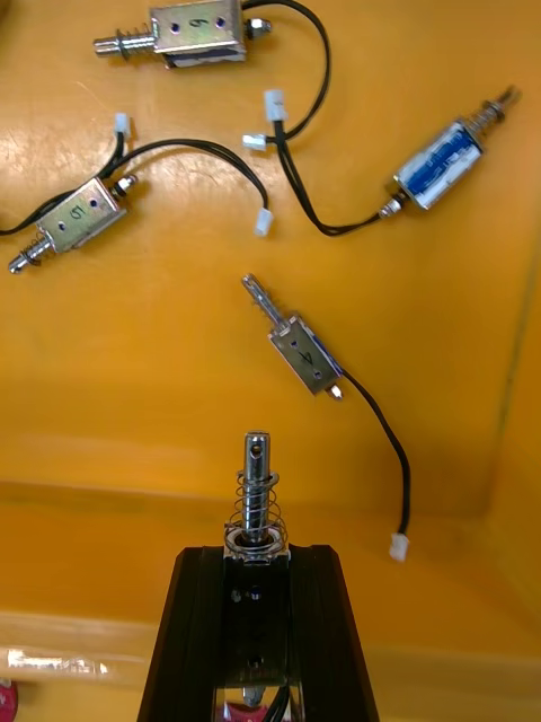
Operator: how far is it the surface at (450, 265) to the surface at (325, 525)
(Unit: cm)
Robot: ~12 centimetres
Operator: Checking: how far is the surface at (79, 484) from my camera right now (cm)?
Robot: ~21 centimetres
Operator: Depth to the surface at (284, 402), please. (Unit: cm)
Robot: ~19 centimetres
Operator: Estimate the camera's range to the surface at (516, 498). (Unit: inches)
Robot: ~7 inches
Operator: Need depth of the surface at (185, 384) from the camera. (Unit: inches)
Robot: ~7 inches
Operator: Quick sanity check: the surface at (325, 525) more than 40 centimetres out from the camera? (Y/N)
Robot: N
